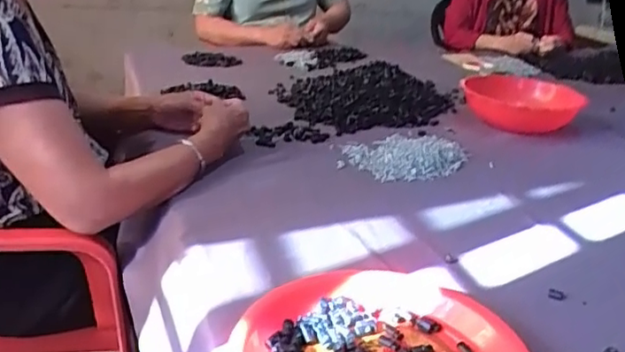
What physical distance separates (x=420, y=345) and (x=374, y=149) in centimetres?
51.1

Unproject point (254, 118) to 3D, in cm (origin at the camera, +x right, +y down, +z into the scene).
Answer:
(-11.1, -11.1, 116.1)

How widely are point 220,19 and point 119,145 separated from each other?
80.9 cm

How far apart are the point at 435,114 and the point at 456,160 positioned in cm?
25.2

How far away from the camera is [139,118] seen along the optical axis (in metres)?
1.115

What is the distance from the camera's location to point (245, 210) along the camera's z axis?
0.830 m

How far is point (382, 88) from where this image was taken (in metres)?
1.212

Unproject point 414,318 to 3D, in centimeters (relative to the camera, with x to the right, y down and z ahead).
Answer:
(10.2, 14.3, 60.8)

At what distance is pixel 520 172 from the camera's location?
100.7 cm

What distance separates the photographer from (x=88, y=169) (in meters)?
0.798

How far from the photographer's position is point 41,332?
0.890 meters

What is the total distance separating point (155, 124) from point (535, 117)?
70.5cm

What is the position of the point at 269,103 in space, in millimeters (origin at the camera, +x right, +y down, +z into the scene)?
(-91, -153, 1290)

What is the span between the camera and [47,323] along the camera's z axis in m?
0.880

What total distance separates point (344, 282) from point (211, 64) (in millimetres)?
1121

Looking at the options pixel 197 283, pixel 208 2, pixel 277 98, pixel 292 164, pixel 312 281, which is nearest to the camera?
pixel 312 281

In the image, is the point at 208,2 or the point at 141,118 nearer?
the point at 141,118

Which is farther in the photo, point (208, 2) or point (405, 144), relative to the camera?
point (208, 2)

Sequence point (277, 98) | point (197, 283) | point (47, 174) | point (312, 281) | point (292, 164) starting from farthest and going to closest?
point (277, 98) → point (292, 164) → point (47, 174) → point (197, 283) → point (312, 281)

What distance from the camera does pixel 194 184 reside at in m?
0.886

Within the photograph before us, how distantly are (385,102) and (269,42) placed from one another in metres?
0.738

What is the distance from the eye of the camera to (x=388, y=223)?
805mm

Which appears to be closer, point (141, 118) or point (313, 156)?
point (313, 156)
